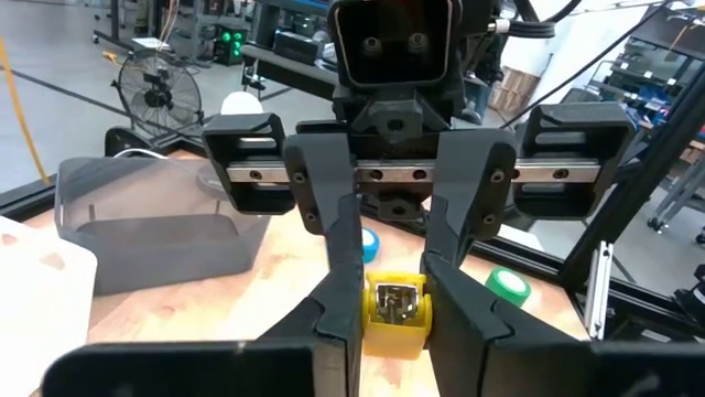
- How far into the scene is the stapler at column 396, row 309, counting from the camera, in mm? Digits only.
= 87
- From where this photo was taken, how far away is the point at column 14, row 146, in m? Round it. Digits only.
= 1.95
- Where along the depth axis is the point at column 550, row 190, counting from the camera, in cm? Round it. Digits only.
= 17
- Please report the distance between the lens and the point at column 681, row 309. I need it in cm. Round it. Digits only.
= 62
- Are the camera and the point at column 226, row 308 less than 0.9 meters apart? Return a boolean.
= True
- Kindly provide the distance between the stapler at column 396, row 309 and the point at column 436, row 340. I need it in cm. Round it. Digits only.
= 1
